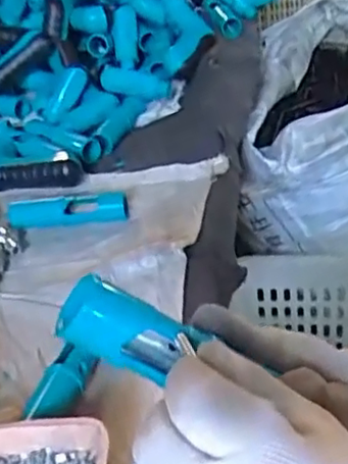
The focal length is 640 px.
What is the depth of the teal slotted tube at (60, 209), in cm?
66.4
